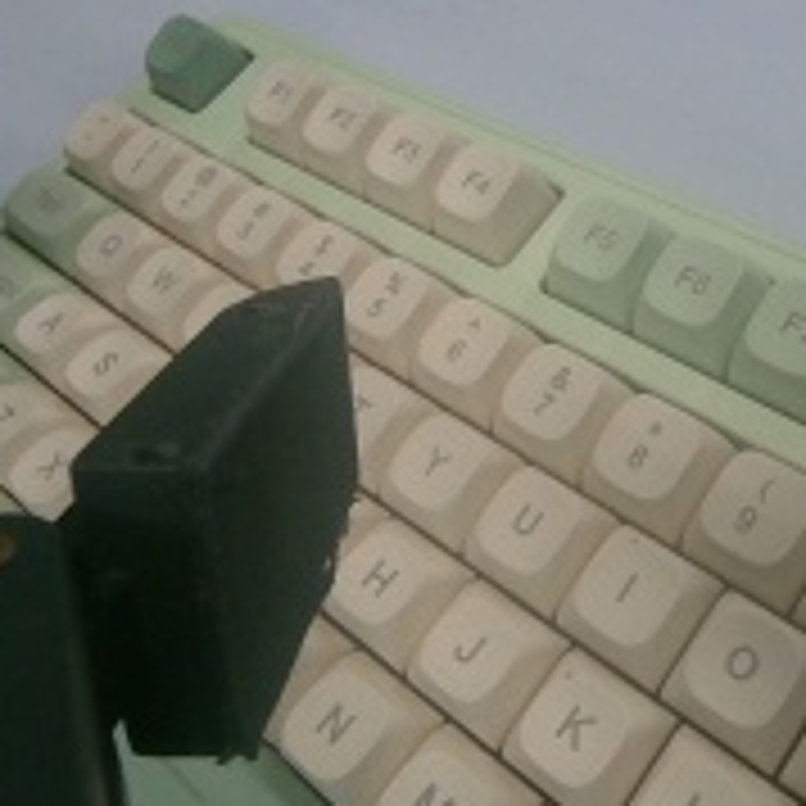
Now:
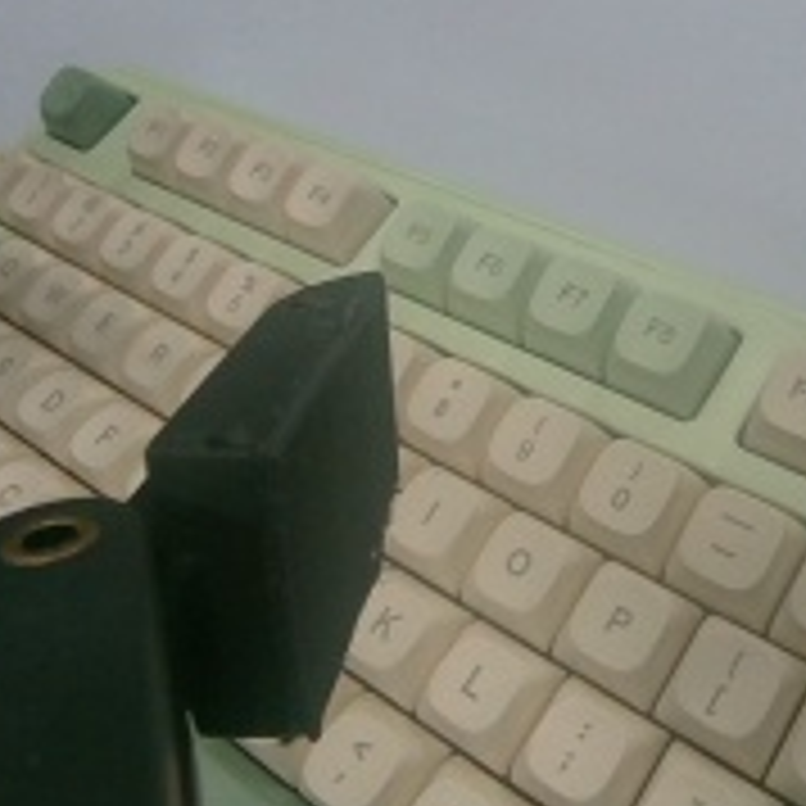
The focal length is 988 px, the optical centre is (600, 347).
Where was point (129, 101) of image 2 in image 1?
[244, 58]
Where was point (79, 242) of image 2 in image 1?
[191, 221]
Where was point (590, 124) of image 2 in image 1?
[765, 106]
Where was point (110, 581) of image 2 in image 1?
on the gripper
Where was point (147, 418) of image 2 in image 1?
hidden
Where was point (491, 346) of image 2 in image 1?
[688, 379]
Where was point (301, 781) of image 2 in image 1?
out of view
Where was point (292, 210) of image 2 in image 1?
[443, 198]
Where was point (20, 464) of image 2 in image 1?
hidden
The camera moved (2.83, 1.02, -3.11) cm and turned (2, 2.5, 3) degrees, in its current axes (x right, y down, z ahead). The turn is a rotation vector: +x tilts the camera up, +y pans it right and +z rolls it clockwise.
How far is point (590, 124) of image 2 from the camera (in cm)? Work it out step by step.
In image 1: (765, 106)
Lens distortion: small
Without the rotation = (765, 106) rotated by (-2, -2.5, -3) degrees = (708, 137)
Shift in x = 708 - 590 = 118 px
Pixels from centre = 708 - 600 = 108 px
Depth = (focal length * move right - pixels from centre * move ahead) / shift = (988 * 2.83 - 108 * (-3.11)) / 118 = (2796.04 - (-335.88)) / 118 = 3131.92 / 118 = 26.5 cm
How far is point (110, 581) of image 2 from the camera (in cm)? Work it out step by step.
In image 1: it moves with the camera, so can't triangulate
Depth by eye ~ 6.5 cm
